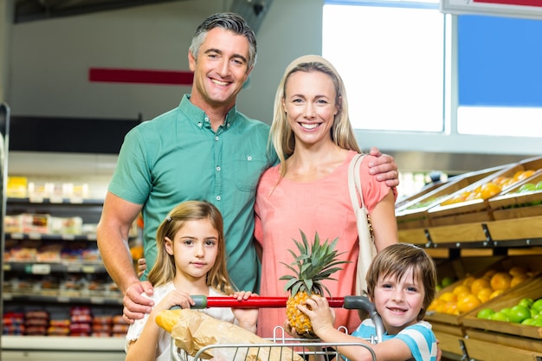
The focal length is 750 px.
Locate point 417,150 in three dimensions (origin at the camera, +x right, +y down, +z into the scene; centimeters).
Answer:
(193, -40, 988)

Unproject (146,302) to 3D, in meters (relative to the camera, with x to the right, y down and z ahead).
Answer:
(-0.34, 0.34, 2.07)

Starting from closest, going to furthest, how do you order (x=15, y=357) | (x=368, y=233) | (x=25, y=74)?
(x=368, y=233)
(x=15, y=357)
(x=25, y=74)

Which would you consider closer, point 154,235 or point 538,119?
point 154,235

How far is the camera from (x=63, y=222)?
8250mm

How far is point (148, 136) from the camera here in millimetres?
2482

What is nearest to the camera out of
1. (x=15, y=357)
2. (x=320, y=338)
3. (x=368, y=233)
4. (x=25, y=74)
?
(x=320, y=338)

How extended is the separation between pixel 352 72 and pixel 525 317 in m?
7.22

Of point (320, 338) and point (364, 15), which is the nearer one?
point (320, 338)

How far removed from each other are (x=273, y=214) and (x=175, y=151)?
1.27ft

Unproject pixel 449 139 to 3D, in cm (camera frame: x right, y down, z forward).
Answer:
(239, -54, 1005)

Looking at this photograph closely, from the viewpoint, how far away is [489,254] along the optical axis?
4.55m

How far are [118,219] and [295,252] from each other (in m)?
0.58

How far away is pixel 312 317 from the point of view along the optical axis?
1823mm

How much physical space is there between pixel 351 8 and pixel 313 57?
8369 mm

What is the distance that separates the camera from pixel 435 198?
532 centimetres

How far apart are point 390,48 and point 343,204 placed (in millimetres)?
8517

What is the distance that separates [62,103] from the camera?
9.62 m

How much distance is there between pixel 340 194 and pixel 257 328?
515mm

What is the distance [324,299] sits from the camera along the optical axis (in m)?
1.86

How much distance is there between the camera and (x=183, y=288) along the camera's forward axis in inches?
91.6

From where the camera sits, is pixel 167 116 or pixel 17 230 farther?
pixel 17 230

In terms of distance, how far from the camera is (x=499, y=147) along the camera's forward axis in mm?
10031
